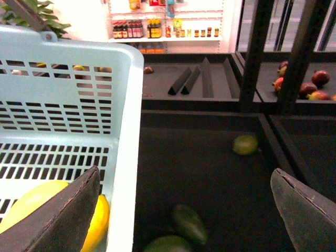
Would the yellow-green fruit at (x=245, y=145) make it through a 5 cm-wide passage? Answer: No
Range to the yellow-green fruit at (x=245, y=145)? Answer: 69.2 cm
